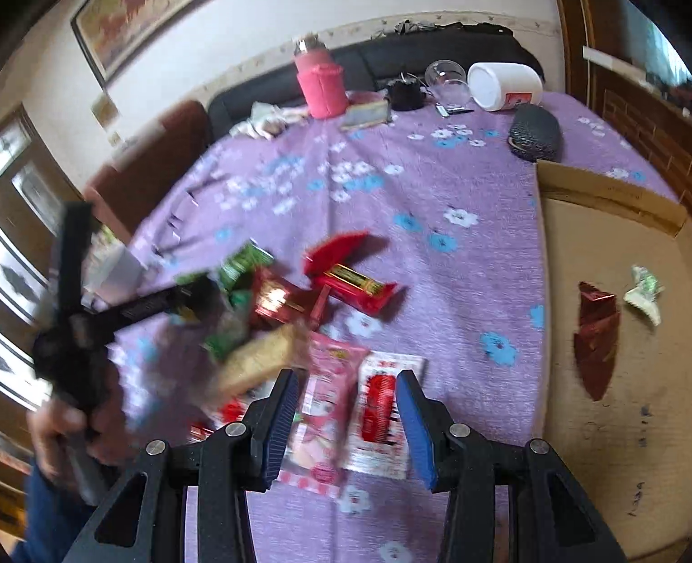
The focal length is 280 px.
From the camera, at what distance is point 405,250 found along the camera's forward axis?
21.1 centimetres

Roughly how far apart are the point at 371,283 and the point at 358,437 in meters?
0.099

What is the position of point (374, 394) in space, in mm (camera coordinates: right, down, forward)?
(16, 62, 144)

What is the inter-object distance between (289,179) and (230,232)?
0.342 feet

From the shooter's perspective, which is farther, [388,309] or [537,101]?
[537,101]

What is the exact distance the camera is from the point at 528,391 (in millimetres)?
126

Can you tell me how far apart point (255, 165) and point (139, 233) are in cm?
26.8

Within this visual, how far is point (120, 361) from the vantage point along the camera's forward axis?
0.241m

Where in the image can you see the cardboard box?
[621, 444]

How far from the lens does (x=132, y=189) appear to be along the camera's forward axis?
40.75 inches

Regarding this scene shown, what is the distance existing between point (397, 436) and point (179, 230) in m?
0.403

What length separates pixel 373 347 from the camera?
6.85 inches

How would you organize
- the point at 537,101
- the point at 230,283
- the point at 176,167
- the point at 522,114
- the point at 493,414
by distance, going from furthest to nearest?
the point at 176,167
the point at 537,101
the point at 522,114
the point at 230,283
the point at 493,414

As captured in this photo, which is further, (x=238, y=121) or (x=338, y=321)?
(x=238, y=121)

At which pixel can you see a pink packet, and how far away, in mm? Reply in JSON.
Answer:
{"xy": [322, 412], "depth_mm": 139}

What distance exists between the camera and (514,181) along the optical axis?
0.229m

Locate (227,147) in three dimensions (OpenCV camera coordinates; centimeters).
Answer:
(-28.0, -32.4, 56.5)

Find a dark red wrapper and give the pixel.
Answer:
(595, 334)

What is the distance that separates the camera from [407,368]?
0.152 metres

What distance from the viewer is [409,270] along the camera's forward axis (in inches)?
7.87

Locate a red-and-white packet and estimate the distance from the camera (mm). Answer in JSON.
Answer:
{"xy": [381, 412], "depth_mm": 137}
